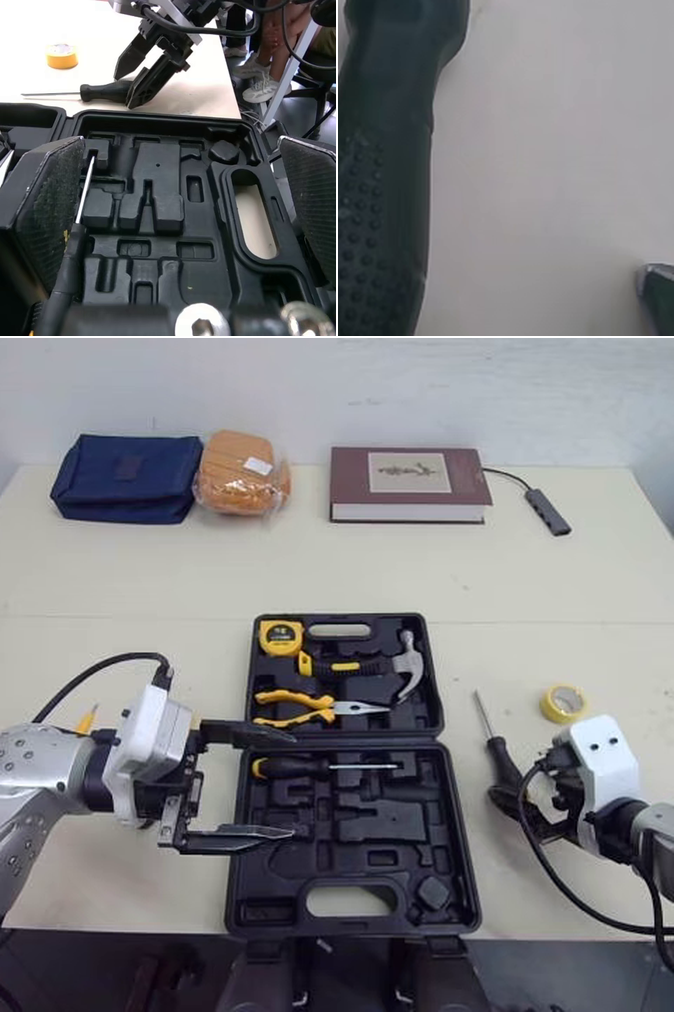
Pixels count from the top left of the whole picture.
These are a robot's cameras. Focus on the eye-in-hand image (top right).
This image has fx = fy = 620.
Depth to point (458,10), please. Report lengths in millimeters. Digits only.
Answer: 99
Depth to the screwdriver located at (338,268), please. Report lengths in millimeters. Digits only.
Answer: 75
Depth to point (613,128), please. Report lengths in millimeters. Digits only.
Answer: 112
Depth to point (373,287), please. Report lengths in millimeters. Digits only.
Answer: 76
